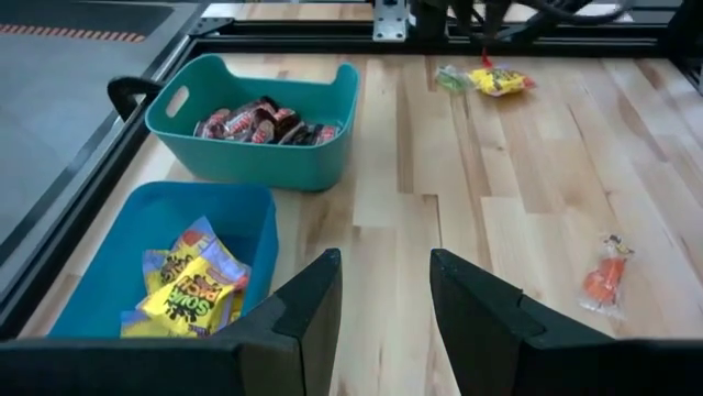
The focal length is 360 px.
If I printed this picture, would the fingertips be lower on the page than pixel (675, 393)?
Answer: No.
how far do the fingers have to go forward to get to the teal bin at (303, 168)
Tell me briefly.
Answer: About 23.3 cm, forward only.
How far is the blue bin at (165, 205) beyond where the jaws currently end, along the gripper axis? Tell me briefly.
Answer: Something like 20.4 cm.
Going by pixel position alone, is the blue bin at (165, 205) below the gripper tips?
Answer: No.
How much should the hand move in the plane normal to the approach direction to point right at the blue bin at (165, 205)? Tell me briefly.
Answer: Shift 18.3 cm to the left and 5.8 cm down.
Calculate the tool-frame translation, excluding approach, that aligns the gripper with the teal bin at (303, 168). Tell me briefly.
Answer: You'd move 5.9 cm to the left and 3.1 cm down.
